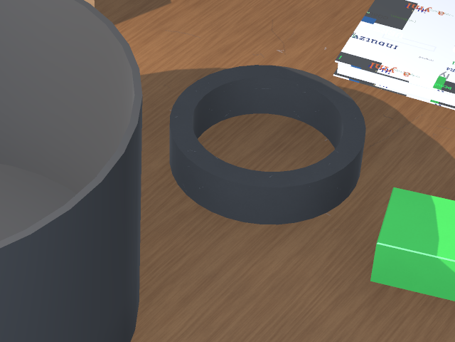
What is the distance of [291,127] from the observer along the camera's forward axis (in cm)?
62.0

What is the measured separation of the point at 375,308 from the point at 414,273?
24 millimetres

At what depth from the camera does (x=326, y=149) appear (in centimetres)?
60.7

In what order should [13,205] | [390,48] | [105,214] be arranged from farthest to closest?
[390,48] → [13,205] → [105,214]

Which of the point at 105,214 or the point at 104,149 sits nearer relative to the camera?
the point at 105,214

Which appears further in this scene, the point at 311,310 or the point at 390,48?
the point at 390,48

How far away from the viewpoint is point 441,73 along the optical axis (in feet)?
2.114

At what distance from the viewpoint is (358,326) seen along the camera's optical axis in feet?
1.690

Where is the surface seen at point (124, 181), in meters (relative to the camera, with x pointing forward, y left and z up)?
(0.430, 0.038, -0.004)

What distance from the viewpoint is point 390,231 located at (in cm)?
52.6

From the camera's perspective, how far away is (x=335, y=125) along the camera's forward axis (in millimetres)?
601

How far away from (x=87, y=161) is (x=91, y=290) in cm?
12.3

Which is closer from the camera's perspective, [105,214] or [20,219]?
[105,214]

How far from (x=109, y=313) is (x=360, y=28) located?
0.934ft

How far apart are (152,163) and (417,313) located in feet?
0.519

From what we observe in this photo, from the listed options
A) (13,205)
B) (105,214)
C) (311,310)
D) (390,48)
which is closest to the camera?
(105,214)

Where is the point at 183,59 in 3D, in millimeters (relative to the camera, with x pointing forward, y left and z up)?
(664, 25, 63)

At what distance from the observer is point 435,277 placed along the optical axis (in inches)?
20.56

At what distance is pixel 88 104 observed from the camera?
1.721 feet

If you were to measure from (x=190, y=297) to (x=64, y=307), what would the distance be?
109 mm

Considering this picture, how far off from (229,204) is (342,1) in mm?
210

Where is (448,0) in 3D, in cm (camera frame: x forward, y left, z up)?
(70.2, -13.3, 10.3)

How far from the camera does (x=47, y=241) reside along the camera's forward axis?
0.396 m
